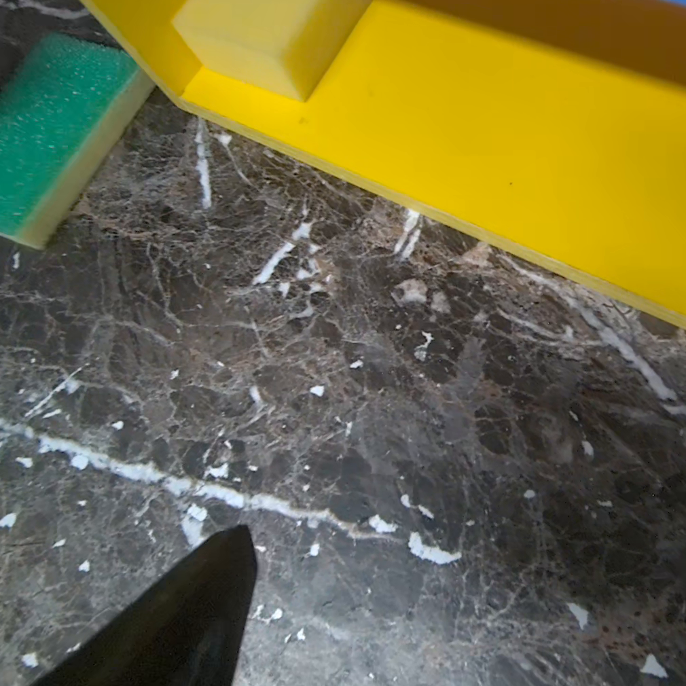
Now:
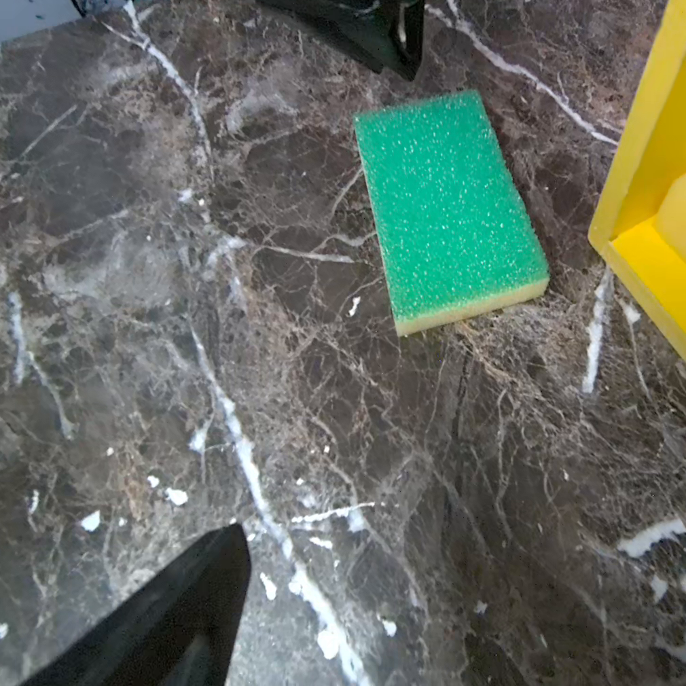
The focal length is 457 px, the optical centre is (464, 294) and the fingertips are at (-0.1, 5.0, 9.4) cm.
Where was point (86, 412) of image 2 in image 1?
out of view
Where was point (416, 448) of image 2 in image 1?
[98, 317]
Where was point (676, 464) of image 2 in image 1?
[279, 212]
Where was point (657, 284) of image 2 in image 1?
[221, 106]
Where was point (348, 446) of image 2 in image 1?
[48, 348]
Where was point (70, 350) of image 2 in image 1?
out of view
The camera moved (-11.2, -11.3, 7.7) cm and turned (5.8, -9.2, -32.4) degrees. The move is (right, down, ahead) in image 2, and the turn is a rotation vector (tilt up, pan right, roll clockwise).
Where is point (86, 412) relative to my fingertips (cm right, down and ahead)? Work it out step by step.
In image 1: out of view, so can't triangulate
Estimated depth: about 19.0 cm
Right of the camera: about -15.8 cm
Down from the camera: about 4.6 cm
Offset = (right, down, depth) - fingertips = (-15.8, 4.6, 19.0) - (-0.1, 5.0, 9.4) = (-15.7, -0.4, 9.6) cm
Is that point where the fingertips would close? no
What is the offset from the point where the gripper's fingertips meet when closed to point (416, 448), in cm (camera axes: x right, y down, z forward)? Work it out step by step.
In image 1: (98, 317)
Lens distortion: small
Corrected for the turn = (98, 317) rotated by (-5.8, 9.2, 32.4) degrees = (232, 197)
Shift in y = 197 - 448 = -251 px
Pixels from centre = 197 - 294 = -97 px
Depth = (focal length * move down - pixels from centre * move ahead) / shift = (457 * (-11.3) - (-97) * 7.7) / (-251) = (-5164.1 - (-746.9)) / (-251) = -4417.2 / (-251) = 17.6 cm
Right of the camera: about -1.9 cm
Down from the camera: about 5.5 cm
Offset = (right, down, depth) - fingertips = (-1.9, 5.5, 17.6) - (-0.1, 5.0, 9.4) = (-1.8, 0.5, 8.2) cm
Is that point where the fingertips would close? no
